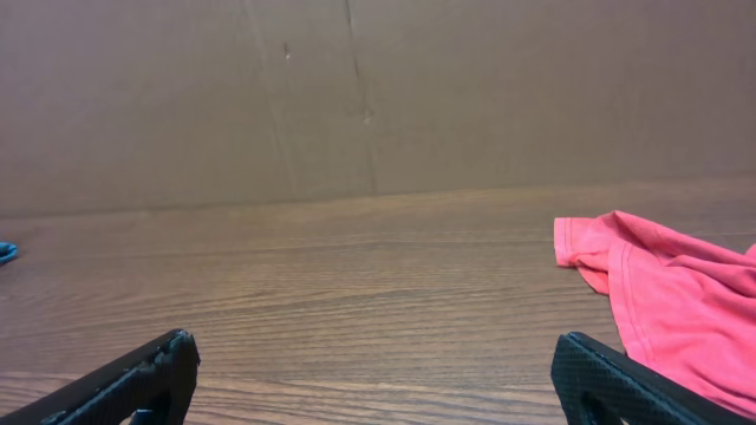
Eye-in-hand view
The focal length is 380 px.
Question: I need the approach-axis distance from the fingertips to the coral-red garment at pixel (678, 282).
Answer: 21.0 cm

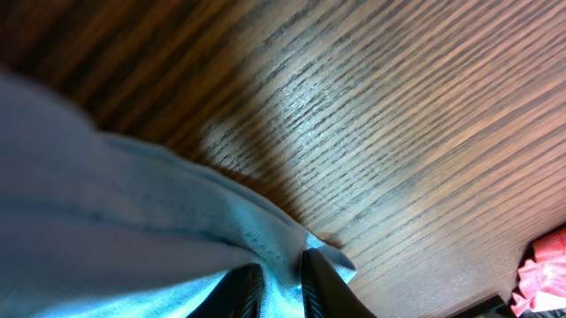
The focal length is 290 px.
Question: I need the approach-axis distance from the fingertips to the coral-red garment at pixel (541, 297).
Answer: 9.1 cm

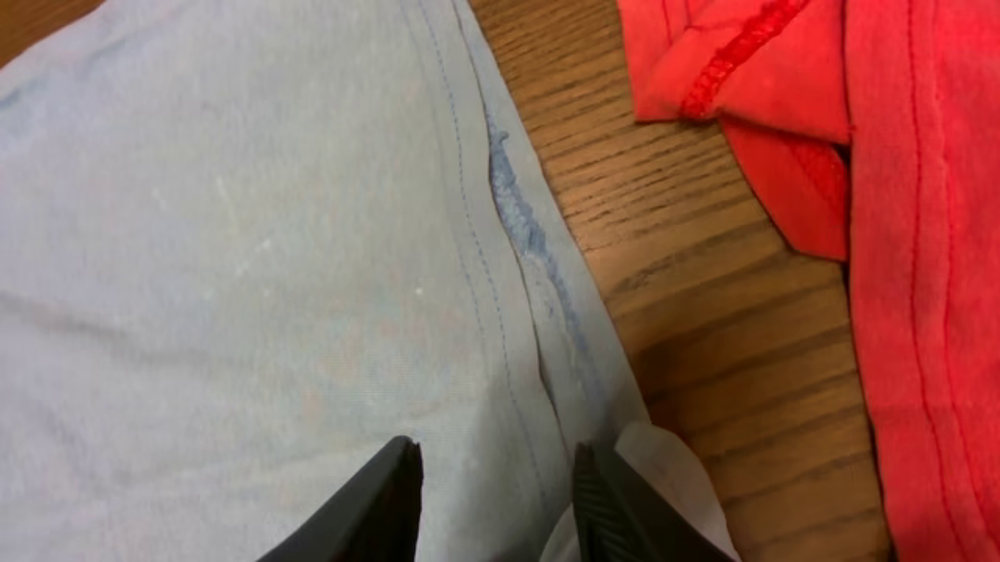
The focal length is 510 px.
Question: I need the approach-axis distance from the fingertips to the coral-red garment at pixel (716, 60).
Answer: 6.4 cm

